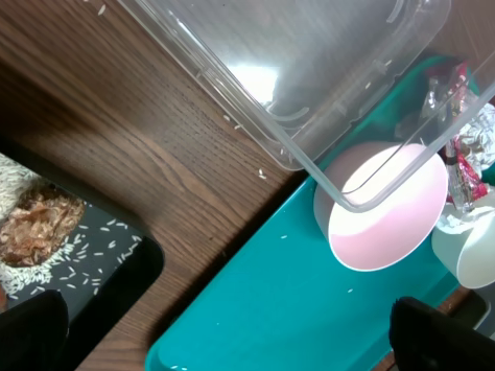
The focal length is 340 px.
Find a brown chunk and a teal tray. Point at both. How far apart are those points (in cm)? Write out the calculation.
Brown chunk: pixel (44, 217), depth ≈ 21.8 cm
Teal tray: pixel (285, 318), depth ≈ 37.1 cm
Difference across the image ≈ 21.8 cm
Depth difference = 37.1 - 21.8 = 15.3 cm
Straight-line distance = √(difference across the image² + depth difference²) = √(21.8² + 15.3²) = 26.6 cm
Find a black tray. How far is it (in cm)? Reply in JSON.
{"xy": [97, 311], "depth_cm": 27.5}
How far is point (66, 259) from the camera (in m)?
0.259
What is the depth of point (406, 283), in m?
0.419
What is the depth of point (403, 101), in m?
0.304
